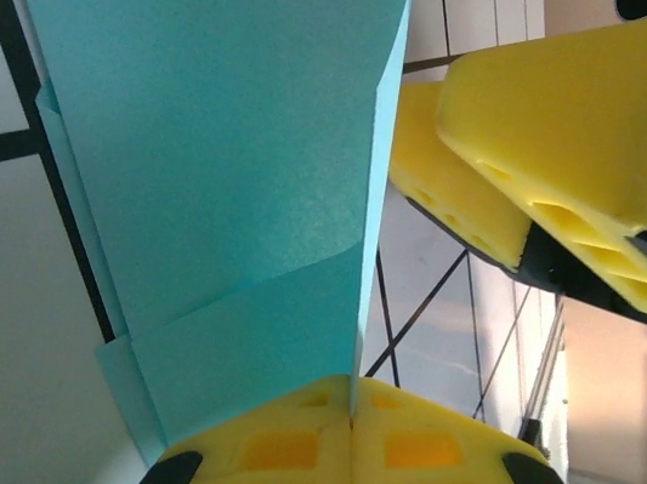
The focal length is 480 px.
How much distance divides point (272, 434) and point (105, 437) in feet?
0.118

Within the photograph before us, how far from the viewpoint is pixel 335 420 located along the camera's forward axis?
74 millimetres

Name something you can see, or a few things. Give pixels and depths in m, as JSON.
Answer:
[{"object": "paper", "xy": [219, 140], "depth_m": 0.101}]

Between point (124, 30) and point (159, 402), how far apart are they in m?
0.070

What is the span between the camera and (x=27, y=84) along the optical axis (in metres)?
0.075

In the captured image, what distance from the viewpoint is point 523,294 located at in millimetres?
393

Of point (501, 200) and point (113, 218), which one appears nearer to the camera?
point (113, 218)

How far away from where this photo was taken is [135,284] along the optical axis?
0.297 ft

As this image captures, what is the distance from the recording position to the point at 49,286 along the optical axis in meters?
0.079

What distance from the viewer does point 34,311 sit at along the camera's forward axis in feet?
0.253

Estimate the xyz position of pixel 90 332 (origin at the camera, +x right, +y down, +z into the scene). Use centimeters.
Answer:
(-4.1, 1.6, 8.5)

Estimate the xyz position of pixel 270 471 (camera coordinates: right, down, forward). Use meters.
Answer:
(-0.007, 0.029, 0.062)

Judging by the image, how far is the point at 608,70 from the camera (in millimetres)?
69

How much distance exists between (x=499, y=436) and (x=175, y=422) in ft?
0.210

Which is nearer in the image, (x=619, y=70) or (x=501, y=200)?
(x=619, y=70)

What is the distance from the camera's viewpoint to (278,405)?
0.079 m

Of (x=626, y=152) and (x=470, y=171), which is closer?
(x=626, y=152)

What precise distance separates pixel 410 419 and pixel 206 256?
53mm
